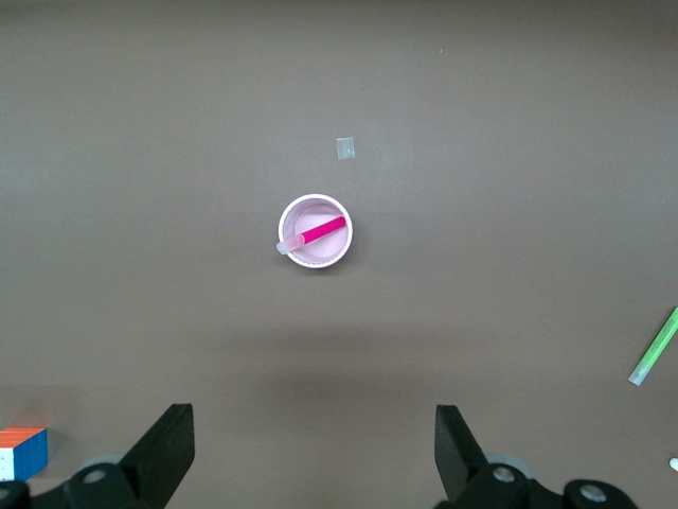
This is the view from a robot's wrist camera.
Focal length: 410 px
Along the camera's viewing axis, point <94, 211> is 0.599 meters out.
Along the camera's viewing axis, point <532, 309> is 0.598 meters out.
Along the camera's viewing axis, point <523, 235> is 0.590 meters out.
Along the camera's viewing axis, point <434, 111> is 0.578 meters out.
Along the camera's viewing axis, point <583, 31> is 0.565 meters out.
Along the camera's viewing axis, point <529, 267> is 0.593 meters out.
